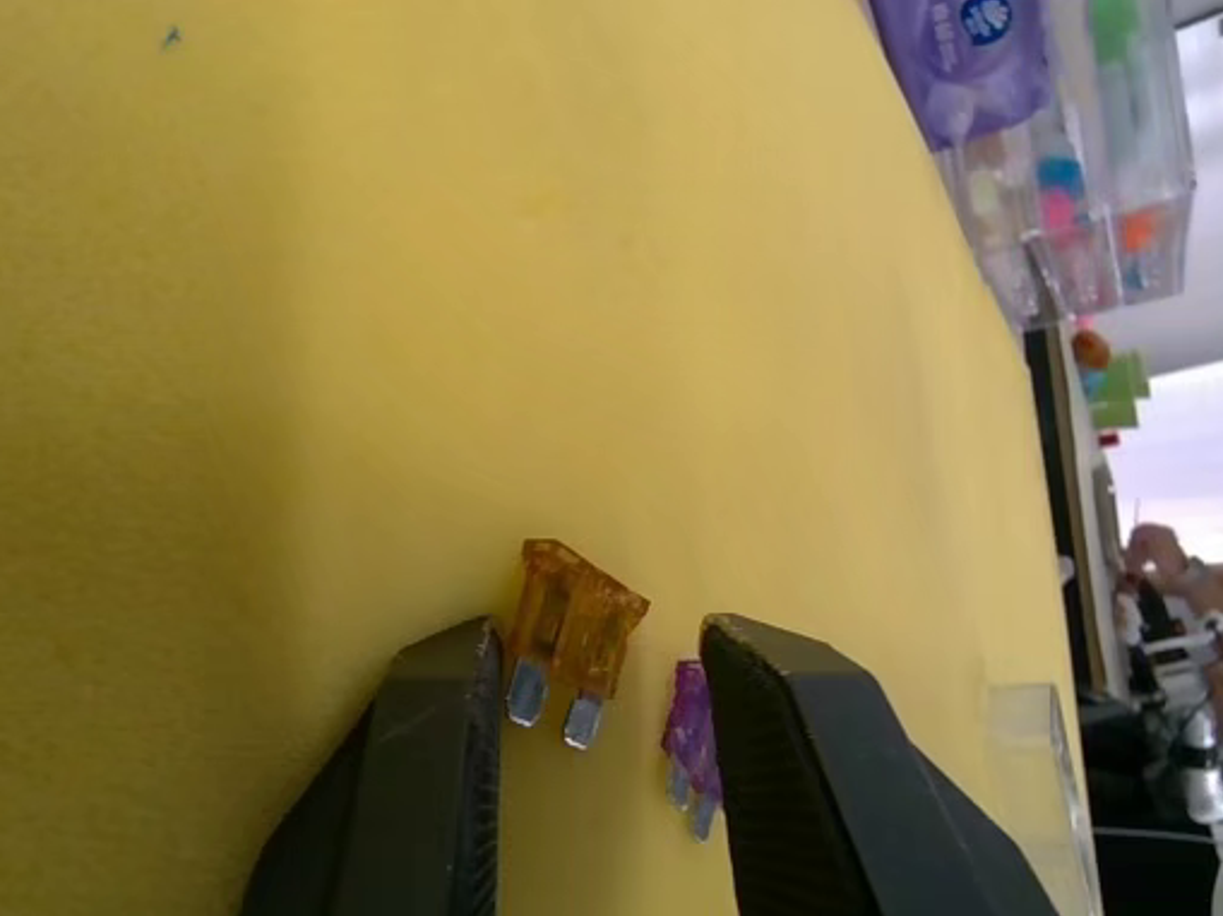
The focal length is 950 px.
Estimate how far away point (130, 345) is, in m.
0.065
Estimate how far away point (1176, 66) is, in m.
0.504
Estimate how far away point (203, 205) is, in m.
0.072
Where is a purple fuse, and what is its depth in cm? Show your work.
Location: (690, 732)
Endpoints: (678, 662), (701, 841)
Apparent size = √((701 − 678)² + (841 − 662)²) = 180 px
Actual size ≈ 2.3 cm
Depth = focal length × actual size / apparent size = 950 × 2.3 / 180 = 12.1 cm
